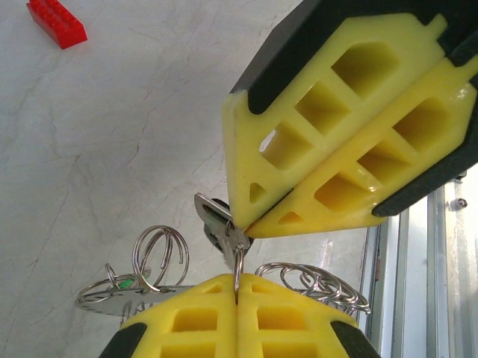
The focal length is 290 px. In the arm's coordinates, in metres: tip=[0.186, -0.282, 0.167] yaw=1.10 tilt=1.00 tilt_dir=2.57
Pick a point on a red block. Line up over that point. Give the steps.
Red block: at (52, 16)
Where the gripper would land: (206, 326)
Offset right in the image ≈ -0.185 m
Offset up in the image ≈ 0.302 m
Image right, in the arm's axes = (cos(yaw), sin(yaw)) = (cos(1.10), sin(1.10)) = (0.454, 0.891)
Image up, in the arm's axes = (-sin(yaw), cos(yaw)) = (-0.891, 0.454)
Move = offset right * image right + offset up * image up = -0.185 * (0.454, 0.891) + 0.302 * (-0.891, 0.454) = (-0.353, -0.028) m
Target = tip + move = (0.186, -0.282) + (-0.353, -0.028) = (-0.167, -0.310) m
Length of the move = sqrt((-0.353)^2 + (-0.028)^2) = 0.354 m
Lined up to begin with (within 0.02 m)? 0.354 >= 0.02, so no
